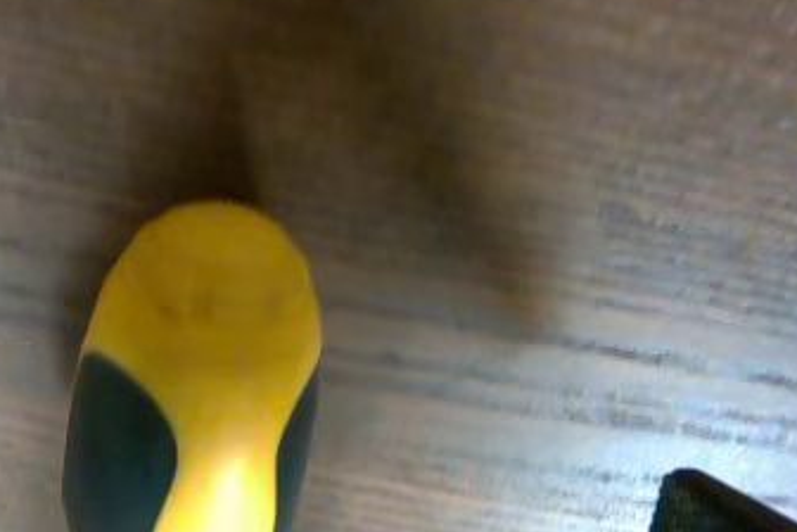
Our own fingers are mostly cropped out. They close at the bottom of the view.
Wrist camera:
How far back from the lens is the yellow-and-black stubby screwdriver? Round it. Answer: 8 centimeters
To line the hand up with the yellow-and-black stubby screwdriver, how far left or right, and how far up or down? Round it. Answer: 1 centimeter left; 2 centimeters up
